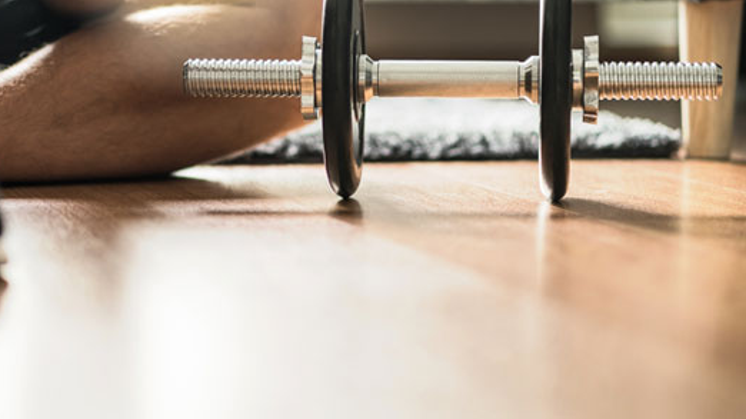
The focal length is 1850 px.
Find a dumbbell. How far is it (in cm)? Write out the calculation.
Position in the image: (530, 80)
Edge pixels: (183, 76), (719, 80)
Size in the image = √((719 − 183)² + (80 − 76)²) = 536 px
True size ≈ 36.2 cm
Depth = focal length × true size ÷ size in the image = 1850 × 36.2 ÷ 536 = 124.9 cm
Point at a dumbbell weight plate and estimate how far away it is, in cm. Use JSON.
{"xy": [553, 79], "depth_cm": 119.6}
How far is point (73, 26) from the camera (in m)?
1.480
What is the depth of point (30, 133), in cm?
137.7
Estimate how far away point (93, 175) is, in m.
1.414
